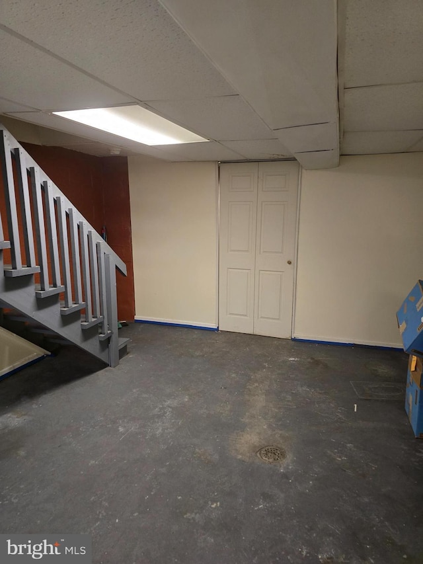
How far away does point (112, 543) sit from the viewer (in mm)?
1627

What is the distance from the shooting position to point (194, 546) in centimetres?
162

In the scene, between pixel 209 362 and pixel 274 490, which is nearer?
pixel 274 490

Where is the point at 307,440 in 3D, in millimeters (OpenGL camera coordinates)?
(694, -1147, -2381)

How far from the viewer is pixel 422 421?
238 cm

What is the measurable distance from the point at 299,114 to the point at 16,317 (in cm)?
283

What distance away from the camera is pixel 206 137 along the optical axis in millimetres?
2730

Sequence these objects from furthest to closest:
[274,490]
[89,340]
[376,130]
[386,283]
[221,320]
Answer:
[221,320]
[386,283]
[89,340]
[376,130]
[274,490]

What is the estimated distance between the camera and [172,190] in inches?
175

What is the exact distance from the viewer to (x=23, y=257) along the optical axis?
11.4 ft

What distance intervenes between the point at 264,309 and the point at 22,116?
3.28m

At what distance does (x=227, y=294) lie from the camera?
4.51m

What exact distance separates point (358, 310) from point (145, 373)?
8.58 feet

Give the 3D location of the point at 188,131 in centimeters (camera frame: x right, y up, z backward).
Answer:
(-19, 123, -268)

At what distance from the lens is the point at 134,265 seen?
4.85 m

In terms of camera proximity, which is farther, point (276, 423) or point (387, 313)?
point (387, 313)

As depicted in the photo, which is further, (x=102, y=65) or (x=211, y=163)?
(x=211, y=163)

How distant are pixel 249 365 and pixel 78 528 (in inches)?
87.9

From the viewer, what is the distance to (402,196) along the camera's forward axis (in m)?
3.66

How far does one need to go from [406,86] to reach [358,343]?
10.3ft

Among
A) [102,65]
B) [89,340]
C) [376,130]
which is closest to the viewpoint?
[102,65]

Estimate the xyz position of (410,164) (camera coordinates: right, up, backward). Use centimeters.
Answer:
(218, 128, -358)

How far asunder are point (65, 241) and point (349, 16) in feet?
7.96
